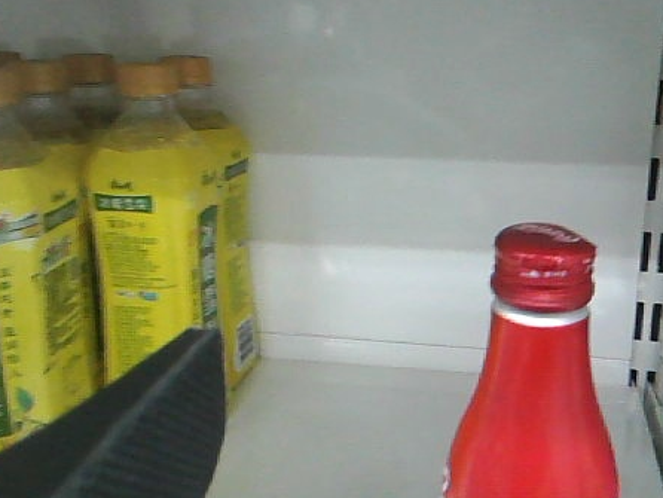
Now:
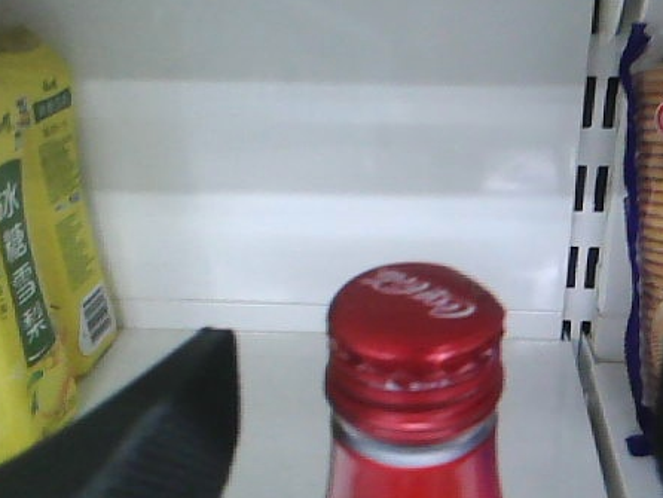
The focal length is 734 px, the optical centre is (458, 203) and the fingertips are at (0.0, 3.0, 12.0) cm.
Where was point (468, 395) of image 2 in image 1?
[573, 284]
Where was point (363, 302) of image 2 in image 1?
[513, 235]
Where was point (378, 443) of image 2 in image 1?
[522, 310]
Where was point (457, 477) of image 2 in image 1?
[564, 339]
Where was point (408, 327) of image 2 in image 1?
[542, 243]
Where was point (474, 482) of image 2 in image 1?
[574, 344]
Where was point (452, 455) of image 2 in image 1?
[562, 323]
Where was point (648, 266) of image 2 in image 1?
out of view
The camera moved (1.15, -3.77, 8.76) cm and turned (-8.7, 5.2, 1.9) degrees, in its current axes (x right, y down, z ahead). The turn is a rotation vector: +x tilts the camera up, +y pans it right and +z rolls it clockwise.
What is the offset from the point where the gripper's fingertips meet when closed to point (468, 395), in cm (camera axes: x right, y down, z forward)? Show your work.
Match in image 1: (573, 284)
Lens distortion: small
Corrected for the turn = (573, 284) rotated by (8.7, -5.2, -1.9) degrees = (506, 169)
Parallax in y = 169 − 395 = -226 px
Pixels from centre = 169 − 203 = -34 px
Depth = (focal length × move down − pixels from centre × move ahead) / parallax = (734 × (-3.77) − (-34) × 8.76) / (-226) = (-2767.18 − (-297.84)) / (-226) = -2469.34 / (-226) = 10.9 cm
Right of the camera = (x − centre x) × depth / focal length = (468 − 458) × 10.9 / 734 = 0.1 cm
Down from the camera = (y − centre y) × depth / focal length = (395 − 203) × 10.9 / 734 = 2.9 cm
From the fingertips = (right, down, depth) − fingertips = (0.1, 2.9, 10.9) − (0.0, 3.0, 12.0) = (0.1, -0.1, -1.1) cm
Would the fingertips close on that exact spot? yes
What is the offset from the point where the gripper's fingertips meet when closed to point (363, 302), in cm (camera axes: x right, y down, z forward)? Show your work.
Match in image 1: (513, 235)
Lens distortion: small
Corrected for the turn = (513, 235) rotated by (8.7, -5.2, -1.9) degrees = (445, 122)
Parallax in y = 122 − 302 = -180 px
Pixels from centre = 122 − 203 = -81 px
Depth = (focal length × move down − pixels from centre × move ahead) / parallax = (734 × (-3.77) − (-81) × 8.76) / (-180) = (-2767.18 − (-709.56)) / (-180) = -2057.62 / (-180) = 11.4 cm
Right of the camera = (x − centre x) × depth / focal length = (363 − 458) × 11.4 / 734 = -1.5 cm
Down from the camera = (y − centre y) × depth / focal length = (302 − 203) × 11.4 / 734 = 1.5 cm
From the fingertips = (right, down, depth) − fingertips = (-1.5, 1.5, 11.4) − (0.0, 3.0, 12.0) = (-1.5, -1.5, -0.6) cm
Would the fingertips close on that exact spot? maybe
